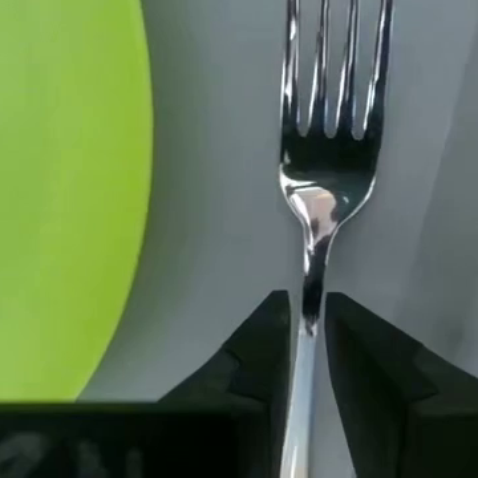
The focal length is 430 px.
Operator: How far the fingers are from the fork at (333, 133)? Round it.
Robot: 5 centimetres.
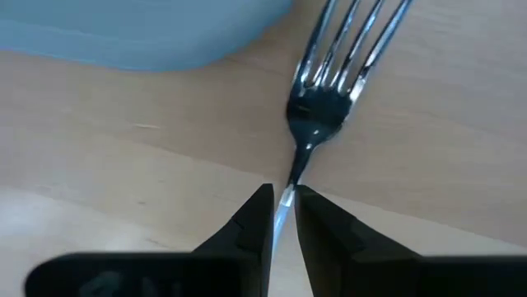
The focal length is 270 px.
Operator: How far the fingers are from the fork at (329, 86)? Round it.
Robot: 5 centimetres.
